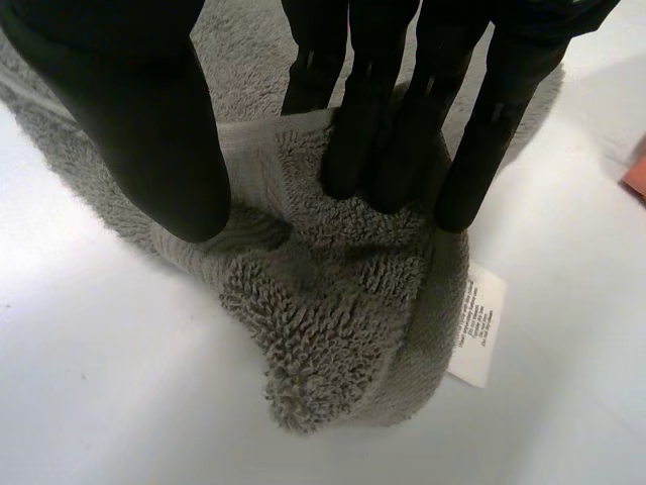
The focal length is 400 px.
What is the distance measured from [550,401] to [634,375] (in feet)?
0.15

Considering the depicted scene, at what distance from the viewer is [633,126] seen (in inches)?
10.43

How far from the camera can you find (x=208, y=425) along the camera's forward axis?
13.3cm

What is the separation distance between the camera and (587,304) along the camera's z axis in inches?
7.16

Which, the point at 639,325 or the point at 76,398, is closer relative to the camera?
the point at 76,398

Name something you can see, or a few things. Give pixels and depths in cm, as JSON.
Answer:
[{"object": "white care label", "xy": [474, 325], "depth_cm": 16.5}]

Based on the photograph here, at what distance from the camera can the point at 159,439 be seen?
12.9cm

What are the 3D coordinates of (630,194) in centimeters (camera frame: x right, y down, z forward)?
(17.9, -2.6, 22.7)

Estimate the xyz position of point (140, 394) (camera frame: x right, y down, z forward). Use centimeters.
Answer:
(-6.1, 5.3, 13.4)

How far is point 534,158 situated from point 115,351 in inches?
9.13

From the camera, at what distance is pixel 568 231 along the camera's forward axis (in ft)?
0.67

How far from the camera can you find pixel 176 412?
0.438 ft

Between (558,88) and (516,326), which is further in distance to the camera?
(558,88)

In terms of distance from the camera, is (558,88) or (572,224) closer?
(572,224)

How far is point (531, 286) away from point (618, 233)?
7.1 cm

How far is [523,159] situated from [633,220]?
0.218ft

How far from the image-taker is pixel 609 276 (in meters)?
0.19

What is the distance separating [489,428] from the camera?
0.479 feet
